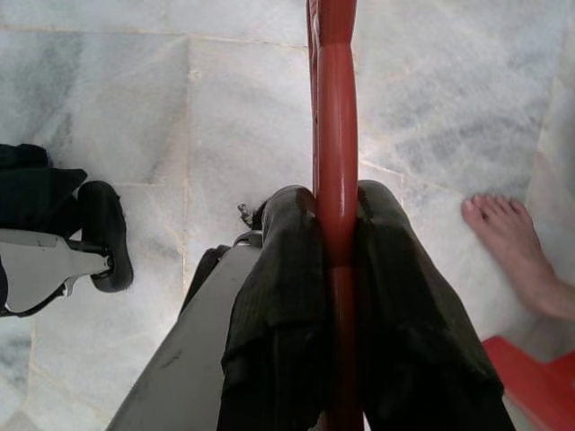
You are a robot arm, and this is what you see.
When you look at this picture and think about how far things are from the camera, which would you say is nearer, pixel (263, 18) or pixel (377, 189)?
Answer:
pixel (377, 189)
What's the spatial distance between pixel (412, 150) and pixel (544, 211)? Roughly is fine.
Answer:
0.25 m
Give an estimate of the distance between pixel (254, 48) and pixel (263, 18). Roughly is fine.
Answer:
0.05 m
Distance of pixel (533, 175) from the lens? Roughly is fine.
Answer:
0.62 m
